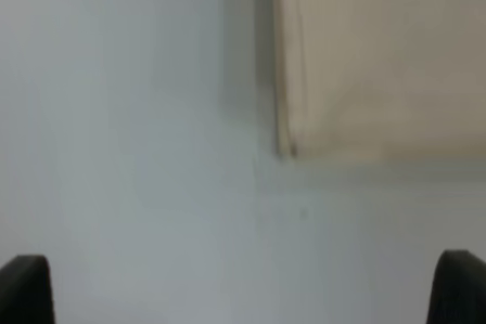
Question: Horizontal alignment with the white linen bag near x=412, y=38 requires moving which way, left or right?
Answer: right

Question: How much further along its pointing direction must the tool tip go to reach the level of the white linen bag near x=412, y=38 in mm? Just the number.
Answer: 268

